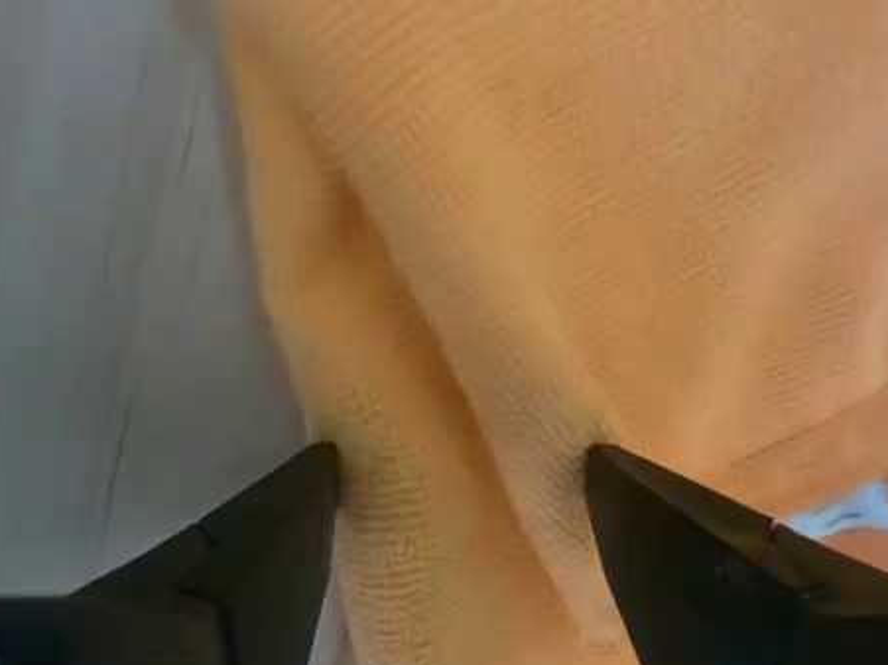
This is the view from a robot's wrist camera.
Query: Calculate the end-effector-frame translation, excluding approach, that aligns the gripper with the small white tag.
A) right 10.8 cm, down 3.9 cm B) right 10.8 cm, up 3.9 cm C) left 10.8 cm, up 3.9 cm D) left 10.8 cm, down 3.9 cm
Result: A)
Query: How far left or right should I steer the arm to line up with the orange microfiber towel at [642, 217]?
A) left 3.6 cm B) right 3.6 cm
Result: B)
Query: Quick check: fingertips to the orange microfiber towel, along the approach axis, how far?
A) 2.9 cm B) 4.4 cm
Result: A)
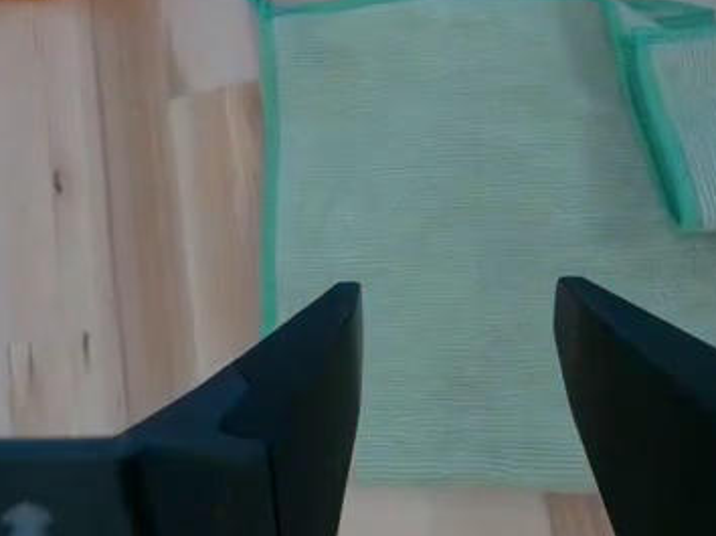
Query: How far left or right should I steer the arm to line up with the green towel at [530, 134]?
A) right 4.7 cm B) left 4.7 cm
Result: A)
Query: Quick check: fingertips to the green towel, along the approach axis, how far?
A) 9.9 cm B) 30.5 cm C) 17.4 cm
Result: C)
